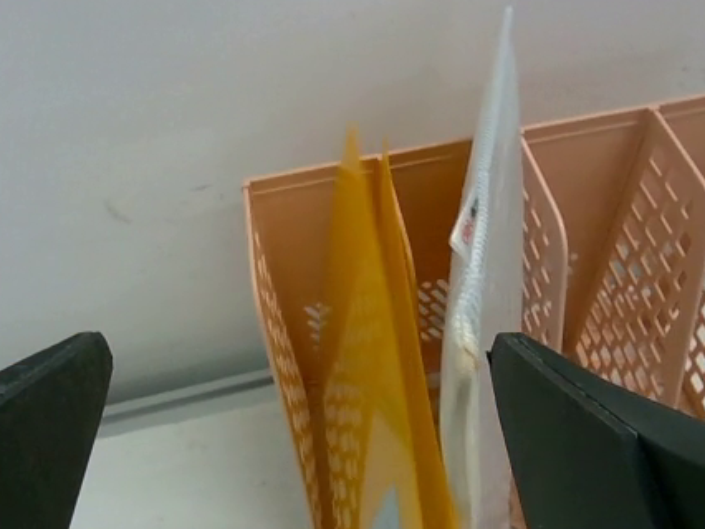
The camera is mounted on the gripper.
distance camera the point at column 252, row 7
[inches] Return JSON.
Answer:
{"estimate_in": 14.3}
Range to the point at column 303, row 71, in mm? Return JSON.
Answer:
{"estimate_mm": 402}
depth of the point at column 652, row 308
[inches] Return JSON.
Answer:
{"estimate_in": 16.5}
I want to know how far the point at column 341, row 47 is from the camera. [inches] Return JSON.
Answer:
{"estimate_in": 15.6}
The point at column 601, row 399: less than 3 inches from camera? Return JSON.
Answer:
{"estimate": false}
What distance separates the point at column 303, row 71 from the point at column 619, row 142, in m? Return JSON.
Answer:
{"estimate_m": 0.197}
